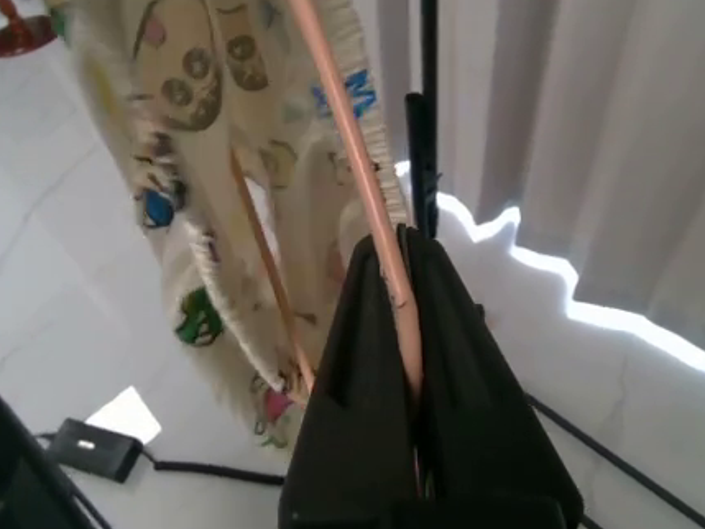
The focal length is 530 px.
Q1. distance from camera to point (490, 56), in metres? A rough figure will do. Reply in plain English.
A1. 1.1 m from the camera.

Q2. What's the length of the vector from point (69, 255) to point (56, 432), in metres? A rough figure will do. Reply in plain English.
A2. Around 0.6 m, point to point.

Q3. So how far away from us is point (147, 426) in this picture, in metres? A rough figure will do. Reply in plain English.
A3. Estimated at 1.3 m.

Q4. Which lies at a shorter distance from the camera: point (401, 122) or point (677, 418)? Reply in plain English.
A4. Going with point (677, 418).

